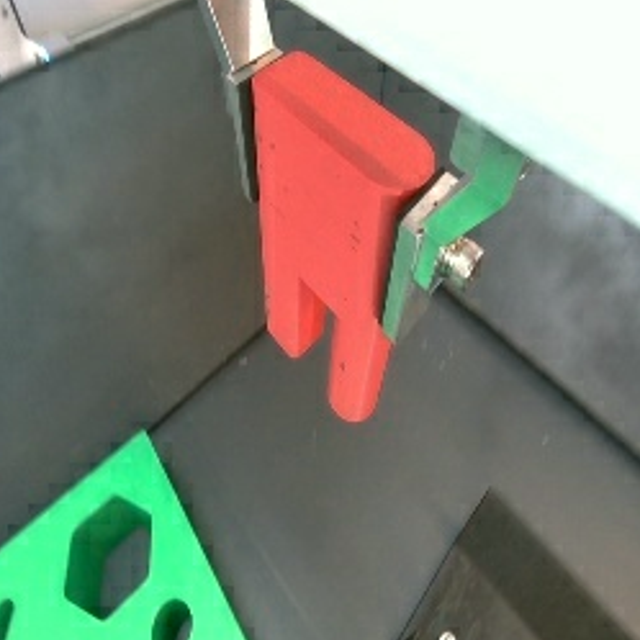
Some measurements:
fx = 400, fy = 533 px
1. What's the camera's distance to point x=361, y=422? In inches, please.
It's roughly 13 inches from the lens.
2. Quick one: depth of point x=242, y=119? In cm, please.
It's 13 centimetres away.
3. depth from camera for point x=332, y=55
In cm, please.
Somewhere near 40 centimetres.
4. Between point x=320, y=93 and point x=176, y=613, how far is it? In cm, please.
Just about 24 centimetres.
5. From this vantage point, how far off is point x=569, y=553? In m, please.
It's about 0.29 metres away.
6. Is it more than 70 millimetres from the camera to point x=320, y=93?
Yes.
